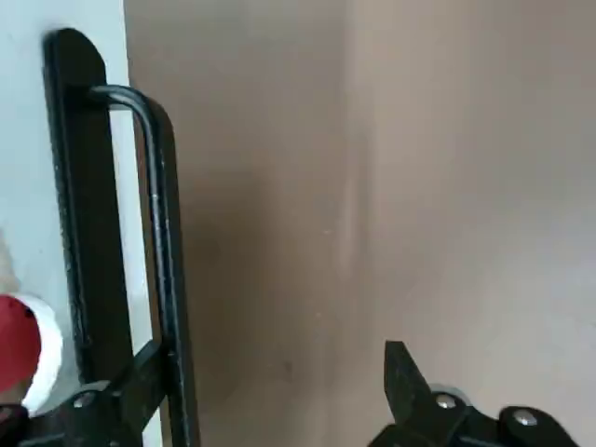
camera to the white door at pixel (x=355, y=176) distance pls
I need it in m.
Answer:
0.276 metres from the camera.
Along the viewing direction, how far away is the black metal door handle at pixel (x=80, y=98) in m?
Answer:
Somewhere near 0.203 metres.
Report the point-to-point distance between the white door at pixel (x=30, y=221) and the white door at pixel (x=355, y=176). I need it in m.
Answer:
Estimated: 0.205 metres.
